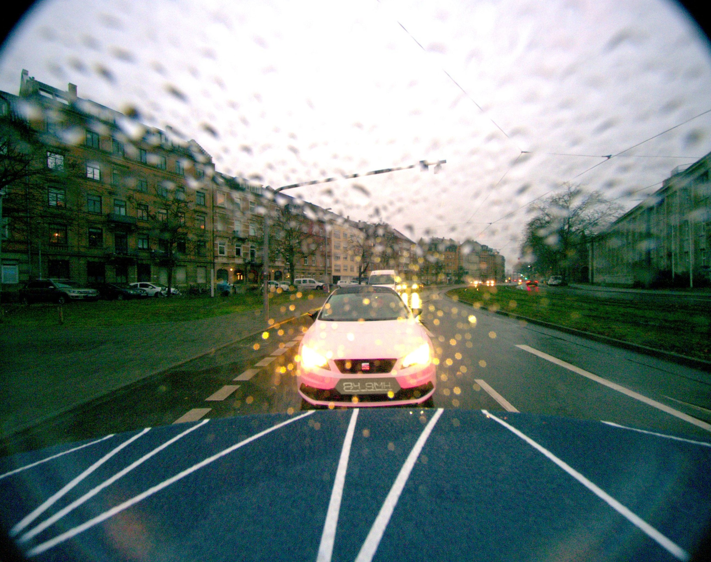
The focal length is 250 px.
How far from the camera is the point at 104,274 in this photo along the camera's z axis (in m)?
30.3

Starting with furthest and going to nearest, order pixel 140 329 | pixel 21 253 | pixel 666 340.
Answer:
pixel 21 253 > pixel 140 329 > pixel 666 340

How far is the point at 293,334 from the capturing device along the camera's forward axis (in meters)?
8.24

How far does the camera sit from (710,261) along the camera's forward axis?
23286 mm

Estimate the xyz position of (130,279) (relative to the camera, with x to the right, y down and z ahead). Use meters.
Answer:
(-25.88, -0.49, 28.55)

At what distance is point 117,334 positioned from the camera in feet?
24.8

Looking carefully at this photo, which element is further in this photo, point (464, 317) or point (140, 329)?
point (464, 317)

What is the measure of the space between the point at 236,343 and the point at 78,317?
32.3 feet

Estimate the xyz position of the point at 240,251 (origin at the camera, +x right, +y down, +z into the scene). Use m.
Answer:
(-21.14, -5.81, 45.28)

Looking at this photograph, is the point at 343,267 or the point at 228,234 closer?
the point at 228,234

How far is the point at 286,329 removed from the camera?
9.26m

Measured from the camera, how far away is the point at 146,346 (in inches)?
255

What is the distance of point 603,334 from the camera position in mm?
6468

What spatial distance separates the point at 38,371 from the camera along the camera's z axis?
4.62 meters

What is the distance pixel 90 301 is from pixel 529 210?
59077 mm

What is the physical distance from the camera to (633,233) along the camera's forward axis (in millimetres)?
41770

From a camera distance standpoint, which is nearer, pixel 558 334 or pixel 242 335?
pixel 558 334

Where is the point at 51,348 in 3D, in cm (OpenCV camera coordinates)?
(-752, 158, 615)

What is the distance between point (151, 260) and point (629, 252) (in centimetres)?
7454

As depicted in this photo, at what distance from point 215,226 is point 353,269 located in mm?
37207

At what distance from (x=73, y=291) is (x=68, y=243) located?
14231 mm

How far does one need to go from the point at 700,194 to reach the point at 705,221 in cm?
331

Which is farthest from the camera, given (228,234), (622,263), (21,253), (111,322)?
(622,263)
